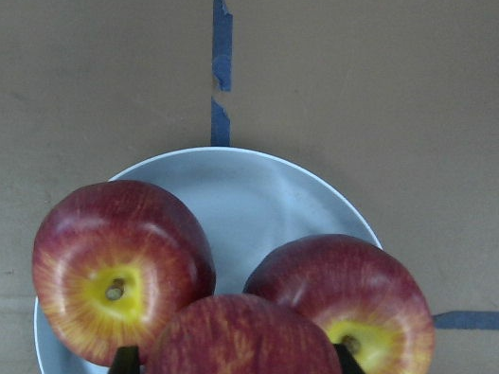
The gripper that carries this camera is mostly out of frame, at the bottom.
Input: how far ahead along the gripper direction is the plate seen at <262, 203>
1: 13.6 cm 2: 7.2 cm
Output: 2
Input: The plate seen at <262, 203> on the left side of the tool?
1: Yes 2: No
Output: 2
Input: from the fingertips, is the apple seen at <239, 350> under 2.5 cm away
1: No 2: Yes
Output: 1
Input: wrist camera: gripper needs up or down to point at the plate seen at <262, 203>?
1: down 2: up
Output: 2
